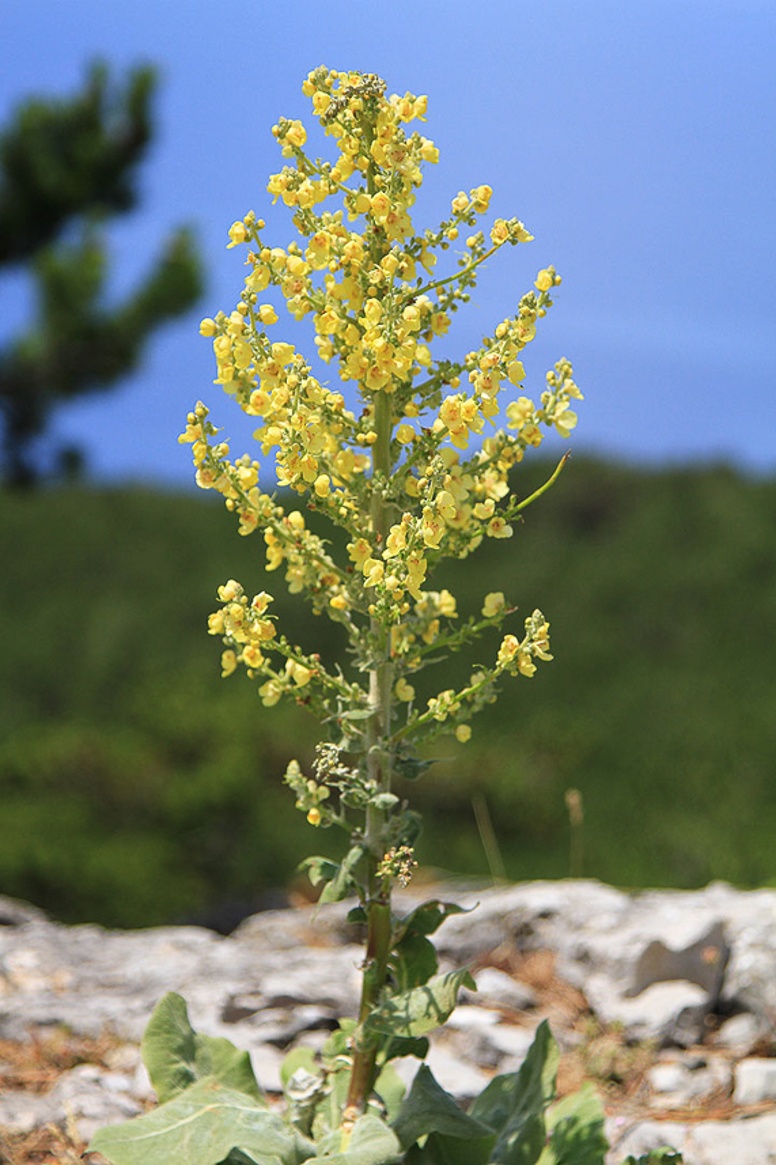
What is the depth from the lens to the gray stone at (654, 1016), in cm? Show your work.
Edge pixels: (587, 998), (709, 1002)
Real size across the view: about 38.0 cm
Apparent size = sqrt((709 - 587)^2 + (1002 - 998)^2) = 122 px
Focal length: about 1100 px
Depth = focal length * real size / apparent size = 1100 * 38.0 / 122 = 342.6 cm
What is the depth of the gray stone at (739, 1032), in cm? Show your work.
Edge pixels: (717, 1046), (764, 1021)
Real size across the view: about 16.4 cm
Apparent size = sqrt((764 - 717)^2 + (1046 - 1021)^2) = 53 px
Depth = focal length * real size / apparent size = 1100 * 16.4 / 53 = 340.4 cm
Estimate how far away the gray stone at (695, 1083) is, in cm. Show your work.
Edge pixels: (649, 1086), (732, 1066)
Real size across the view: about 24.5 cm
Apparent size = sqrt((732 - 649)^2 + (1086 - 1066)^2) = 85 px
Depth = focal length * real size / apparent size = 1100 * 24.5 / 85 = 317.1 cm
